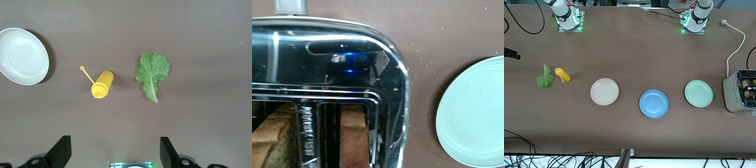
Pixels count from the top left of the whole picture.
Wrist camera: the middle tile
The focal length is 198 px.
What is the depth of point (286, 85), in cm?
13.3
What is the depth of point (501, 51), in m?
0.312
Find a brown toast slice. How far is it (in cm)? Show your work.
Position in the image: (353, 149)
Edges: (339, 162), (368, 162)
Size in pixels = 368 - 339 = 29 px
True size ≈ 1.9 cm
Depth = focal length · true size / size in pixels = 198 · 1.9 / 29 = 13.0 cm
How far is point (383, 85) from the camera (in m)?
0.136
